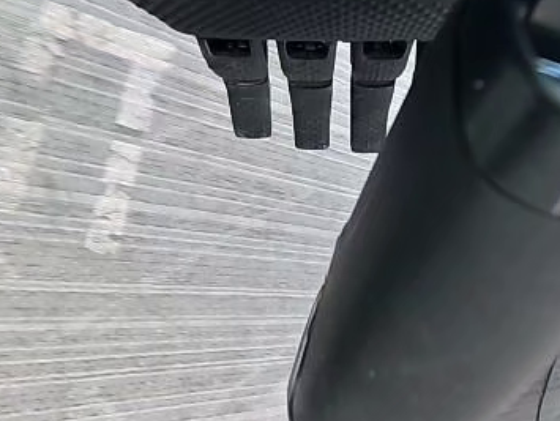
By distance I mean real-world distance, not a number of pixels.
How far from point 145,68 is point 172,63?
38 mm

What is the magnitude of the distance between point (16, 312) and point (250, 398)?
367 millimetres

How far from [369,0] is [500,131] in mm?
38

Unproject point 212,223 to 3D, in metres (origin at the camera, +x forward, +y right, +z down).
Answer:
(0.713, -0.097, 0.017)

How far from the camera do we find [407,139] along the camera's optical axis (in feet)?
0.169

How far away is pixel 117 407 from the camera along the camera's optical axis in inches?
26.13

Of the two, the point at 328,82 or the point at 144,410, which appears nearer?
the point at 328,82

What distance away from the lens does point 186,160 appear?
26.83 inches

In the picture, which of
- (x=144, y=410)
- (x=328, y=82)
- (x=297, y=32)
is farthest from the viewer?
(x=144, y=410)

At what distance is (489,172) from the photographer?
4.4 cm

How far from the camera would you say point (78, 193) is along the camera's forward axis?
0.606 m

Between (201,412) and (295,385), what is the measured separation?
71.2 cm

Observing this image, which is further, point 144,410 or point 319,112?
point 144,410

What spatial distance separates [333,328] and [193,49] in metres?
0.662

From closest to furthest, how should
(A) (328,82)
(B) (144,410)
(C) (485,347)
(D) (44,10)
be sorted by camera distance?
(C) (485,347), (A) (328,82), (D) (44,10), (B) (144,410)

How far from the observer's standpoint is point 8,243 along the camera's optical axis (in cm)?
57.3

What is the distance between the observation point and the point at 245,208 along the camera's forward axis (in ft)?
2.436

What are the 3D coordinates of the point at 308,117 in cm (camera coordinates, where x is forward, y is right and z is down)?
(15.5, 1.0, -3.1)

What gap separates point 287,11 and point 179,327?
0.669 metres

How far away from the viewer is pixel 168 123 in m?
0.660

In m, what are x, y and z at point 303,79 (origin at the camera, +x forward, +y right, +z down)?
(0.131, 0.007, -0.037)

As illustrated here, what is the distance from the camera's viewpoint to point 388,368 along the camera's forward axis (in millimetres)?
61
